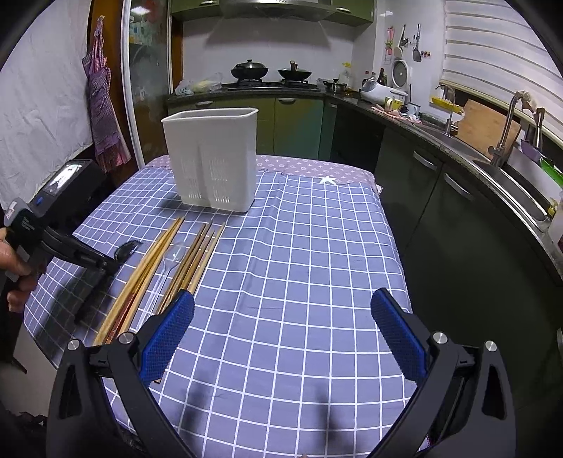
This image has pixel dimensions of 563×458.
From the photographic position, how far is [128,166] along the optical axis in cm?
112.5

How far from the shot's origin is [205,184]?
12.74 inches

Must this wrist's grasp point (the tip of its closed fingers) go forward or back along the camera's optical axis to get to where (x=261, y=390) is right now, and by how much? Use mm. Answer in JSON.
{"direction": "forward", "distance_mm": 30}

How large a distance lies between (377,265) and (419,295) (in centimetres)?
64.4

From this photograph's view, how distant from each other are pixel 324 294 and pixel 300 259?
5.9 centimetres

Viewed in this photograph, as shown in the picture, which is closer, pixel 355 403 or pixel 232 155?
pixel 355 403

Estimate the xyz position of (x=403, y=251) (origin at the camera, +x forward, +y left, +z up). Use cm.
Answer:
(82.9, -53.5, -7.7)

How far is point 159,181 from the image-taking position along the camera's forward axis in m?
0.434

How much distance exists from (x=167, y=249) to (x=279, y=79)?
214.1 cm

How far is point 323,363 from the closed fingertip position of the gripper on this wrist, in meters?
0.111

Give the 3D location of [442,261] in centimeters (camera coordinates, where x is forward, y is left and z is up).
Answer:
(58.9, -56.1, -9.9)

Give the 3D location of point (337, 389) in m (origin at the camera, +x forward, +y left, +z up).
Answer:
(0.159, -0.054, -0.146)

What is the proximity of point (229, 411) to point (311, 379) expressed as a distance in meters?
0.082

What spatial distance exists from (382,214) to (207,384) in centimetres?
37.8

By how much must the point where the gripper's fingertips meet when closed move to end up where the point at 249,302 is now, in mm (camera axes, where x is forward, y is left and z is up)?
(102, 34, -40)

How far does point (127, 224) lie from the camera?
320mm

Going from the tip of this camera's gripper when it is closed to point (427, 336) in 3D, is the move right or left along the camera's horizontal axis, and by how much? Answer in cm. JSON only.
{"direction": "right", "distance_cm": 5.7}

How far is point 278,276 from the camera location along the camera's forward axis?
26.0 cm

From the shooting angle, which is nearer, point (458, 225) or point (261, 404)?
point (261, 404)

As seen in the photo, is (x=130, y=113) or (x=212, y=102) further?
(x=212, y=102)

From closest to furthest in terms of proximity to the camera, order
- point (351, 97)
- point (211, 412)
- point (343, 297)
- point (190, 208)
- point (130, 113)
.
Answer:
point (211, 412) → point (343, 297) → point (190, 208) → point (130, 113) → point (351, 97)

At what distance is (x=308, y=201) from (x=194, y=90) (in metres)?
1.787

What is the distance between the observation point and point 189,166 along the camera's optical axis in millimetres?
308

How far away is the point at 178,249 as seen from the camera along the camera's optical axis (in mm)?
284

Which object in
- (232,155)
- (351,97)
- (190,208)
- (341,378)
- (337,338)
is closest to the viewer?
(341,378)

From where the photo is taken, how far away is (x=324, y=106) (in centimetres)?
151.6

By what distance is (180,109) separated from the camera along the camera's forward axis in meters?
1.395
